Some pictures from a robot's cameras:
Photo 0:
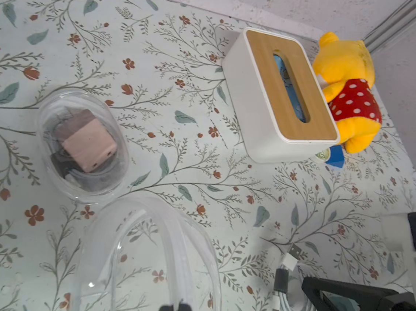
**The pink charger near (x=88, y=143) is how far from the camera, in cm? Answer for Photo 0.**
24.0

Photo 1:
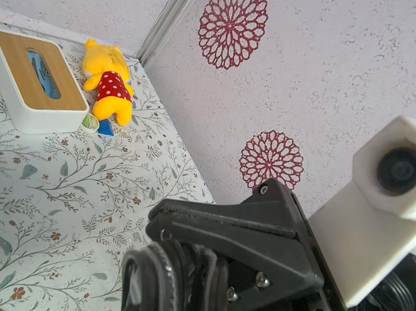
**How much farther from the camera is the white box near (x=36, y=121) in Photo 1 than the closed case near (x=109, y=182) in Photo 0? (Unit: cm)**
17.6

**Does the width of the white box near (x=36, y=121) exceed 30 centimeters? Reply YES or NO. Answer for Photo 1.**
NO

